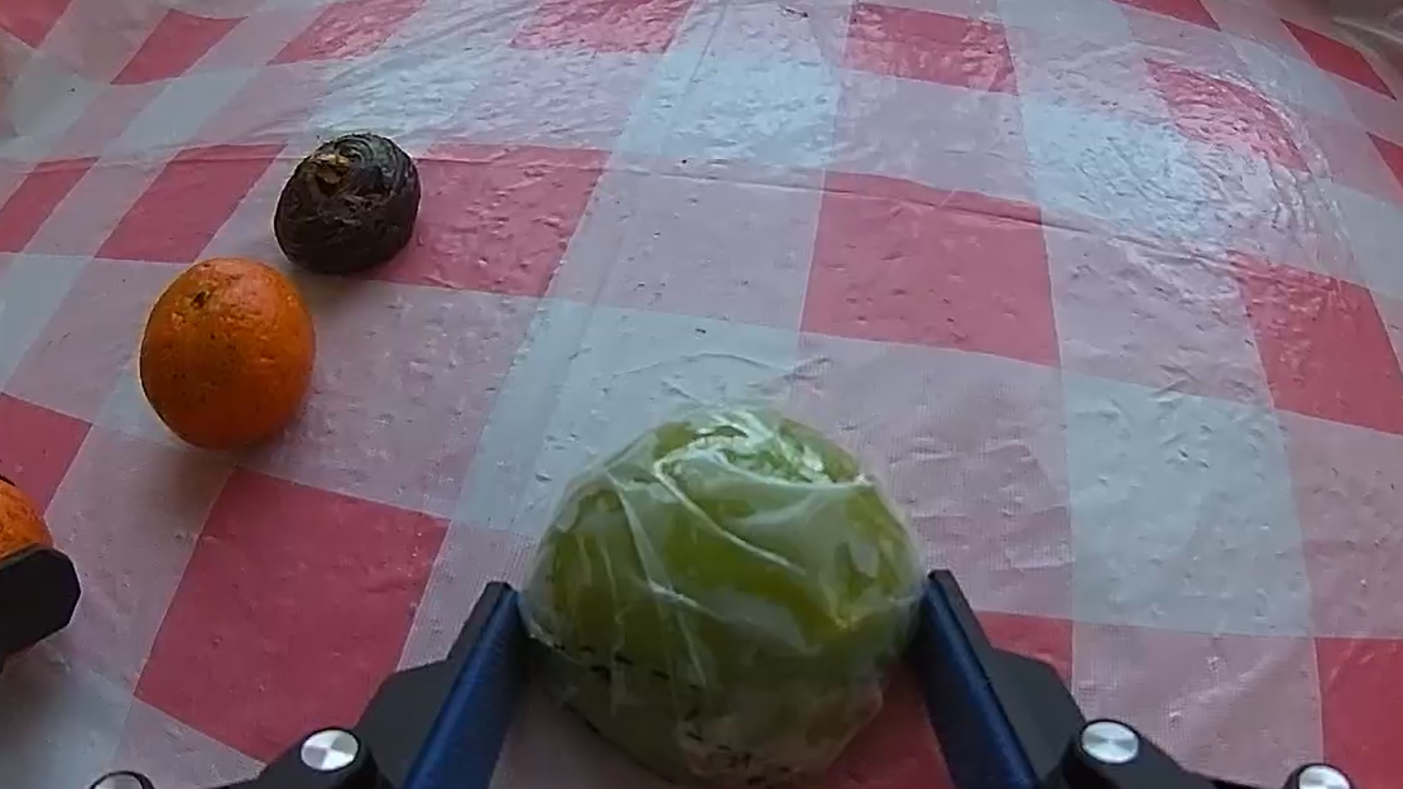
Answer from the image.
<question>A horizontal scan of the image sees the orange located at x=230, y=340 before the green fruit located at x=721, y=596. At which edge, left or right, does the scan finish?</question>
<answer>right</answer>
<question>Suppose the dark shrivelled fruit located at x=349, y=197 gets towed away from the green fruit located at x=721, y=596. Which side of the dark shrivelled fruit located at x=349, y=197 is at the front, left or right?</question>
<answer>left</answer>
<question>In image coordinates where y increases downward, which object has the bigger y value: the orange located at x=230, y=340 or the green fruit located at x=721, y=596?</question>
<answer>the green fruit</answer>
